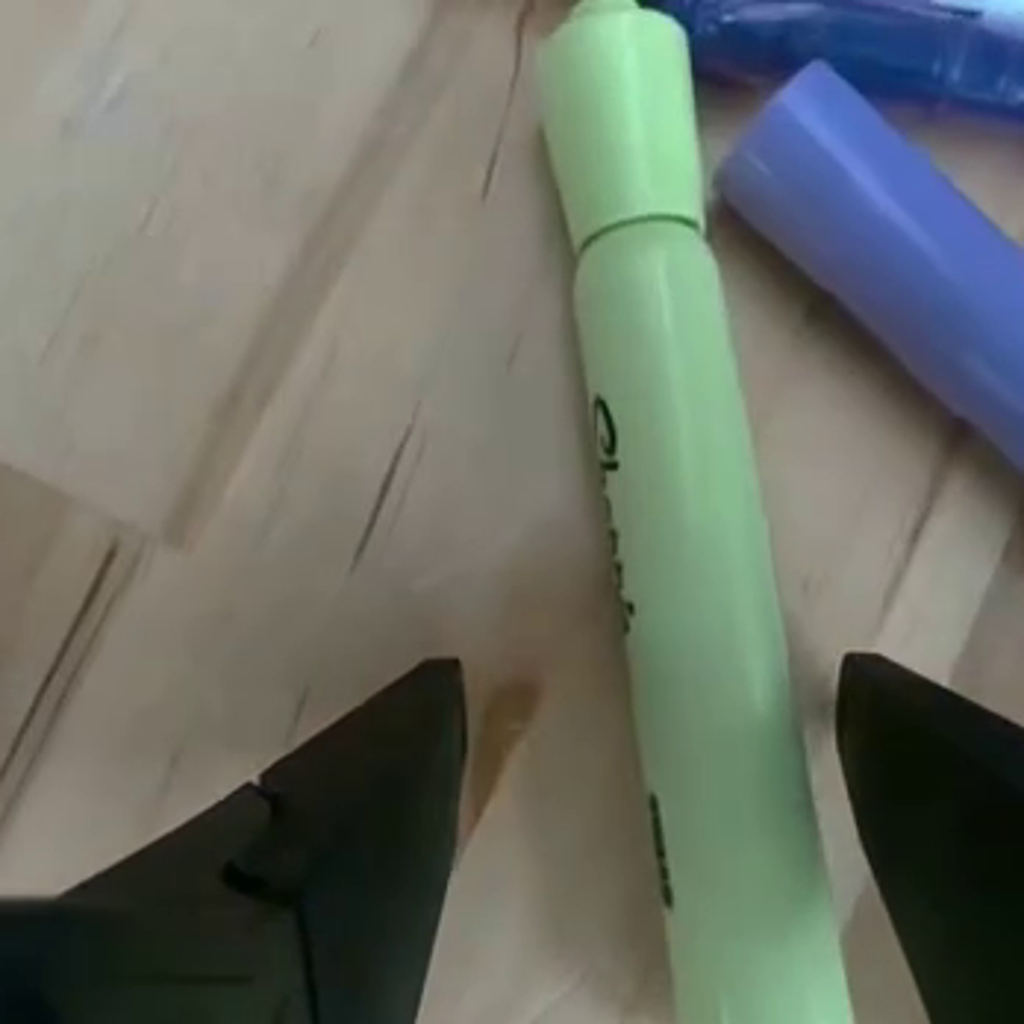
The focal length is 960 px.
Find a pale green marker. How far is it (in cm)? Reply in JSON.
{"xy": [760, 975], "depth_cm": 9.3}
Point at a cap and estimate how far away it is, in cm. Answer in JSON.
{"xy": [616, 57], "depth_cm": 10.3}
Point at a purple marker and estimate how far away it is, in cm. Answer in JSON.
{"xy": [837, 189], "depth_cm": 10.4}
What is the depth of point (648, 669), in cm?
9.9
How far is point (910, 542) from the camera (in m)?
0.115
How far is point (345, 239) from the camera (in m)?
0.113
